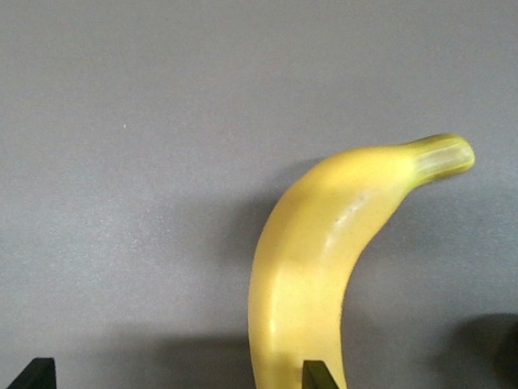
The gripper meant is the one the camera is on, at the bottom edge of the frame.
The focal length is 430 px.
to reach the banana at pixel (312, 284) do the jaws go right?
yes
